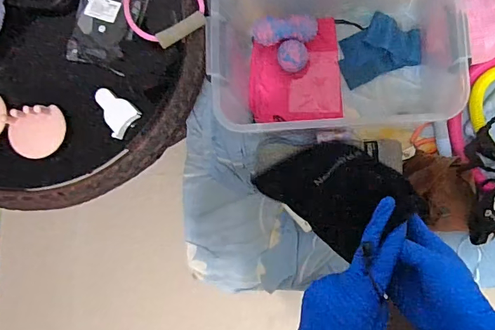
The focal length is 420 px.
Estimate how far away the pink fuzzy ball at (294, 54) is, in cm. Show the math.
Endpoints: (292, 39), (292, 73)
Actual span ~ 7.8 cm
Apparent span = 73 - 39 = 34 px
Depth = focal length * actual span / apparent span = 420 * 7.8 / 34 = 96.4 cm
